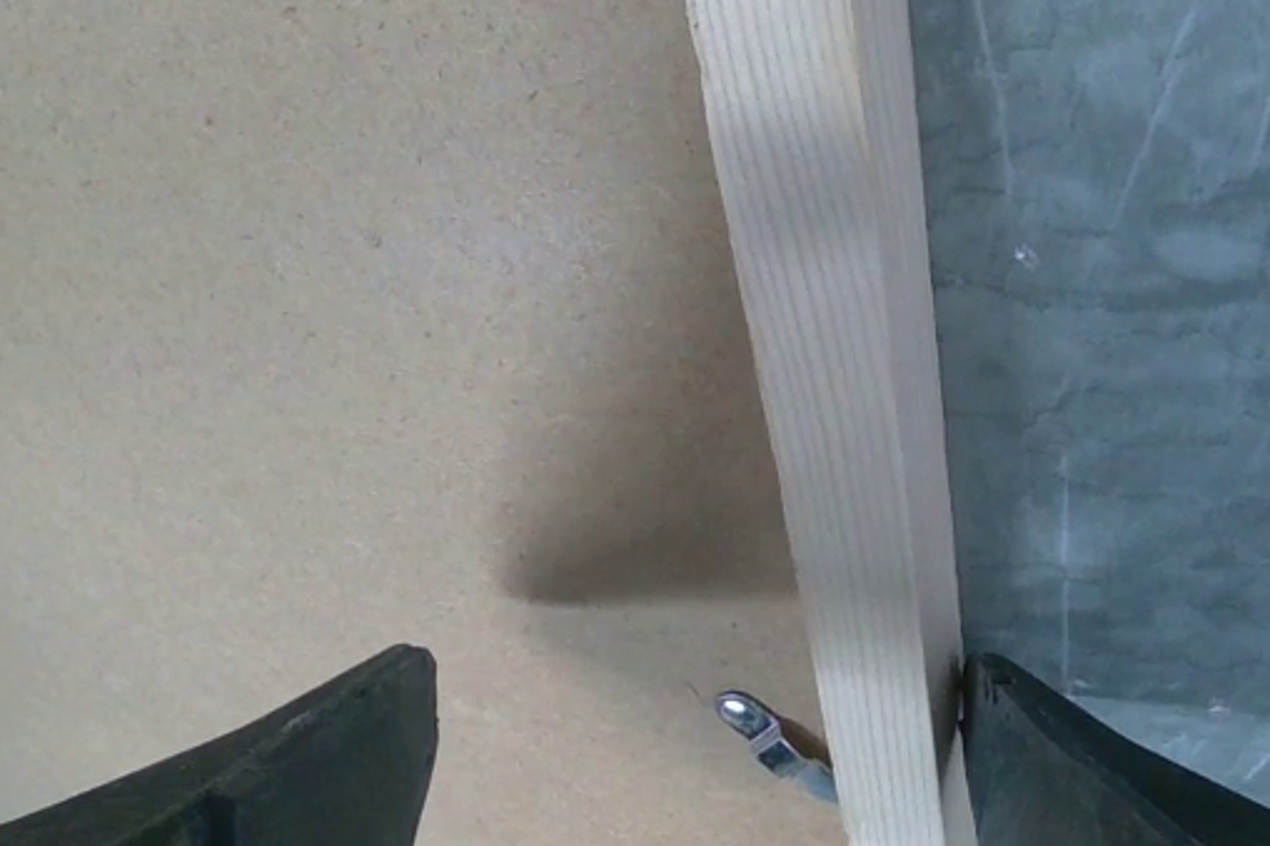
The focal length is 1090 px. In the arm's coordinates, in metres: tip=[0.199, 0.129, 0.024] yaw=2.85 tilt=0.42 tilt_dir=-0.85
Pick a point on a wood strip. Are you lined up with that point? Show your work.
Wood strip: at (792, 1)
Where the gripper would land: (724, 617)
Error right in the image ≈ 0.011 m
Error up in the image ≈ 0.085 m
Image right, in the arm's axes = (cos(yaw), sin(yaw)) = (cos(2.85), sin(2.85)) = (-0.958, 0.287)
Image up, in the arm's axes = (-sin(yaw), cos(yaw)) = (-0.287, -0.958)
Move = error right × image right + error up × image up = 0.011 × (-0.958, 0.287) + 0.085 × (-0.287, -0.958) = (-0.035, -0.078) m
Target = tip + move = (0.199, 0.129) + (-0.035, -0.078) = (0.164, 0.051) m
Distance to move = √((-0.035)² + (-0.078)²) = 0.085 m
Lined up (within 0.02 m)? 0.085 ≥ 0.02, so no
